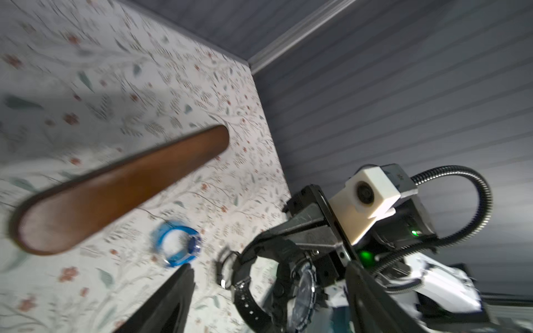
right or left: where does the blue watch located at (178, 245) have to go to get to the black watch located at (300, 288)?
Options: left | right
right

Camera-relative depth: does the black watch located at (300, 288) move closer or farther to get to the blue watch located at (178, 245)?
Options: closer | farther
farther

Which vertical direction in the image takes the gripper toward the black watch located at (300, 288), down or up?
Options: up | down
down

